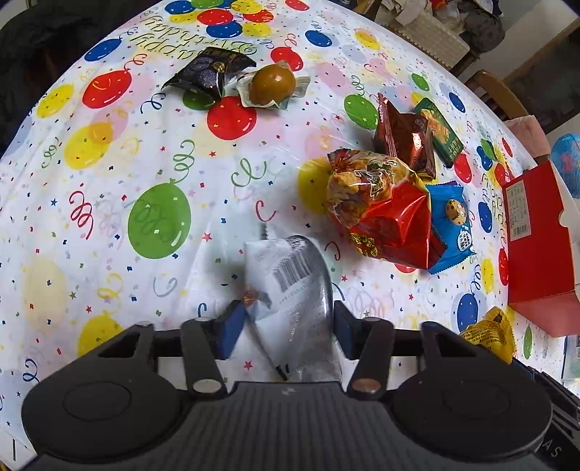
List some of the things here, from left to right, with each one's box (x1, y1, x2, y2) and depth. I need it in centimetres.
1. black snack wrapper: [163, 47, 256, 101]; 18.4 cm
2. brown round candy: [249, 64, 296, 105]; 20.2 cm
3. red snack bag: [326, 149, 446, 270]; 16.2 cm
4. brown foil packet: [373, 93, 436, 179]; 20.7 cm
5. green packet: [413, 98, 464, 168]; 28.0 cm
6. blue cookie packet: [426, 182, 475, 274]; 21.3 cm
7. brown round candy: [446, 199, 467, 226]; 21.0 cm
8. yellow candy wrapper: [459, 307, 516, 364]; 14.1 cm

